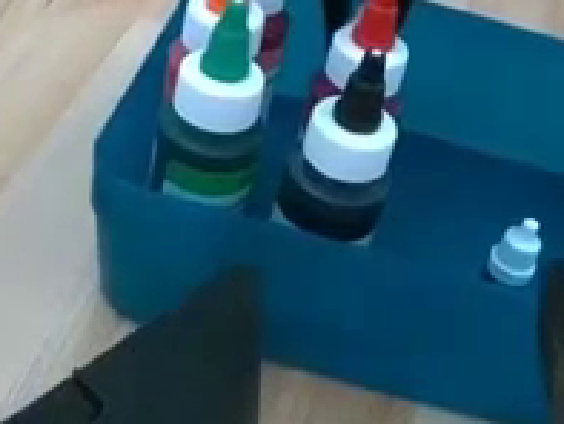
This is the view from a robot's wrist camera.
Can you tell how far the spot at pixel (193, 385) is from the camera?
About 3.0 inches.
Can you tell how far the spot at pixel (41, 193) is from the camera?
About 14.8 inches.
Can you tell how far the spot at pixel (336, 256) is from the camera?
About 11.4 inches.
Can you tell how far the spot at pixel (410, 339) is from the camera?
About 12.3 inches.
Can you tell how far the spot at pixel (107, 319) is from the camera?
About 13.2 inches.
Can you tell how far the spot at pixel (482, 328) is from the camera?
About 11.9 inches.
